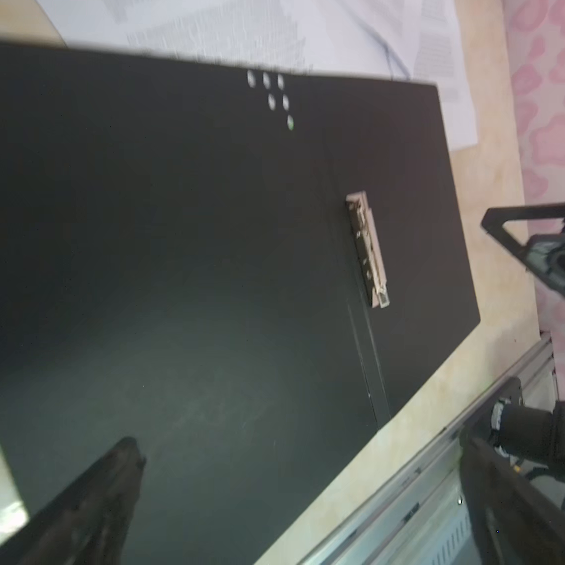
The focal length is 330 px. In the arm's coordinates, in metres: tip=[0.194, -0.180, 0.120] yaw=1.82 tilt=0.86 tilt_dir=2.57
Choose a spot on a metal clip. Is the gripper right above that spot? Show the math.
Metal clip: pixel (361, 213)
Going straight down, the gripper lands at: (149, 377)
Gap right in the picture ≈ 0.179 m
Gap up in the picture ≈ 0.112 m
Picture right, in the arm's axes = (cos(yaw), sin(yaw)) = (cos(1.82), sin(1.82)) = (-0.247, 0.969)
Picture up, in the arm's axes = (-sin(yaw), cos(yaw)) = (-0.969, -0.247)
Move = gap right · picture right + gap up · picture up = 0.179 · (-0.247, 0.969) + 0.112 · (-0.969, -0.247) = (-0.153, 0.146) m
Goal = tip + move = (0.194, -0.180) + (-0.153, 0.146) = (0.041, -0.034) m
Length of the move = √((-0.153)² + 0.146²) = 0.211 m
Lined up (within 0.02 m)? 0.211 ≥ 0.02, so no
